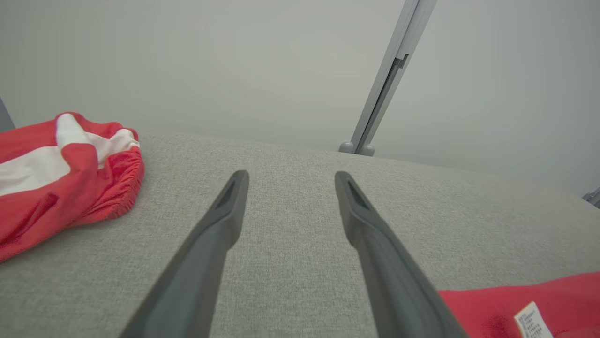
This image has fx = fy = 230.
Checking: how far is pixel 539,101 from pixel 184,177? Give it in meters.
0.931 meters.

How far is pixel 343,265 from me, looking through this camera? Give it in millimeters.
198 millimeters.

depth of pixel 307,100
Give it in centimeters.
61.0 centimeters.

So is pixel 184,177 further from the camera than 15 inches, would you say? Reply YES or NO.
NO.

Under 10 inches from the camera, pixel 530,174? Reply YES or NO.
NO.

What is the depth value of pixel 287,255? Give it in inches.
7.7 inches.

